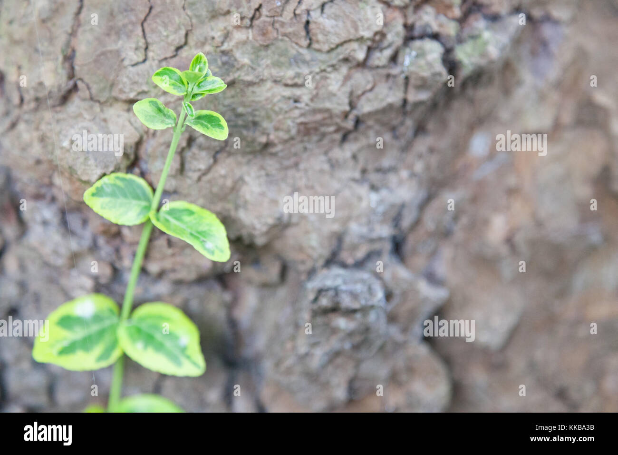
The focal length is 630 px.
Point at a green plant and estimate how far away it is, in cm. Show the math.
Position in the image: (133, 206)
Opposite edges: (101, 409), (200, 53)
Span in the image = √((200 - 101)² + (409 - 53)²) = 370 px
Actual span ≈ 10.5 cm
Depth = focal length · actual span / span in the image = 630 · 10.5 / 370 = 17.9 cm
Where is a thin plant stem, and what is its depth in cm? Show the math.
Position in the image: (140, 259)
Opposite edges: (107, 410), (181, 107)
Span in the image = √((181 - 107)² + (410 - 107)²) = 312 px
Actual span ≈ 9.0 cm
Depth = focal length · actual span / span in the image = 630 · 9.0 / 312 = 18.2 cm
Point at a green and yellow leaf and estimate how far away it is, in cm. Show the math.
Position in the image: (162, 340)
Opposite edges: (127, 319), (205, 366)
Span in the image = √((205 - 127)² + (366 - 319)²) = 91 px
Actual span ≈ 2.6 cm
Depth = focal length · actual span / span in the image = 630 · 2.6 / 91 = 18.0 cm
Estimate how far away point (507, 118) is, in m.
0.225
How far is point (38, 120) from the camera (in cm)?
19.3
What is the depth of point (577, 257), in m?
0.229
